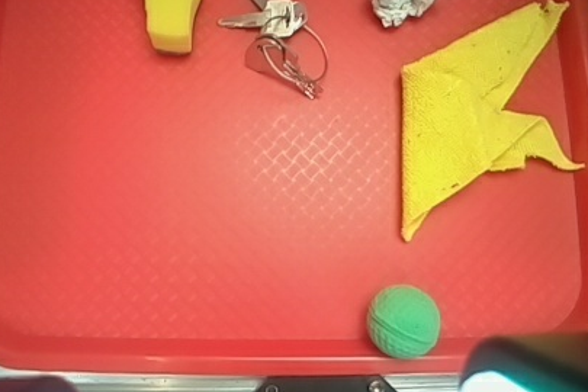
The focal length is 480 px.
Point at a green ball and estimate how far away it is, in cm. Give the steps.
Pixel: (405, 321)
Edges: (404, 285), (404, 359)
Apparent size = 359 - 285 = 74 px
True size ~ 4.2 cm
Depth = focal length * true size / apparent size = 480 * 4.2 / 74 = 27.2 cm
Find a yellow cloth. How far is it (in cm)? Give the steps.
Pixel: (468, 121)
Edges: (451, 42), (505, 169)
Apparent size = sqrt((505 - 451)**2 + (169 - 42)**2) = 138 px
True size ~ 8.8 cm
Depth = focal length * true size / apparent size = 480 * 8.8 / 138 = 30.6 cm
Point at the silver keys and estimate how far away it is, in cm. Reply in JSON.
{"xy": [280, 32], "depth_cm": 30.9}
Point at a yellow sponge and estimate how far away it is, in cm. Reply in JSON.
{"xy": [173, 2], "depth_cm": 29.6}
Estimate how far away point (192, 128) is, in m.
0.307
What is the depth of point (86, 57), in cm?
31.0
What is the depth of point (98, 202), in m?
0.300
